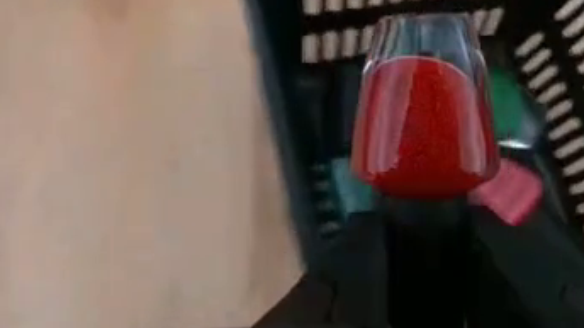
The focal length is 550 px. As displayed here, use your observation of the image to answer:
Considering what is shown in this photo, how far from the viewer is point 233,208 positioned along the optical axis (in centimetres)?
18.4

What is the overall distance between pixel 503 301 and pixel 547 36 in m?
0.139

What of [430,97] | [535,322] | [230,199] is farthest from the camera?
[230,199]

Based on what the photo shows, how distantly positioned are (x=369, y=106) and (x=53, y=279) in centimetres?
12.6

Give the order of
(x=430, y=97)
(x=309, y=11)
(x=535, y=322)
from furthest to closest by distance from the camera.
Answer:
(x=309, y=11), (x=430, y=97), (x=535, y=322)

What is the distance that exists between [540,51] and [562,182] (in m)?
0.046

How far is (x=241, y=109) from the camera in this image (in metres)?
0.195

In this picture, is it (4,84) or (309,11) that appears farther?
(4,84)

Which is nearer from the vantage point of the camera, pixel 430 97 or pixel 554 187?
pixel 430 97

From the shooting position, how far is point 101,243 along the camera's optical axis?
18.0 cm

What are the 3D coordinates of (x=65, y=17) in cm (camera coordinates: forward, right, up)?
(20.4, -7.9, 5.2)

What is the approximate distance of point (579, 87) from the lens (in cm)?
16.6

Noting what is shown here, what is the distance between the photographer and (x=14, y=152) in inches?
7.43

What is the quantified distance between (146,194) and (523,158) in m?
0.123

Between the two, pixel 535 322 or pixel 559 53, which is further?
pixel 559 53

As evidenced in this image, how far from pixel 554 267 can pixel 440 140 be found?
0.025 m

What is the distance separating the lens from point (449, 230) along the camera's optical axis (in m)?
0.087

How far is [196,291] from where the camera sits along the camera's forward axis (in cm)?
17.6

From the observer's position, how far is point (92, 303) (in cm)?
17.5

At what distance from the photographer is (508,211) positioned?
0.543 feet

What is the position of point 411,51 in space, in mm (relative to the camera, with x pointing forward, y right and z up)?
(88, 20, 18)

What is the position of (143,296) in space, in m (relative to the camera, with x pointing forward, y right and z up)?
(0.175, -0.043, -0.039)

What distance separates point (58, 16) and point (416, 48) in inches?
6.23
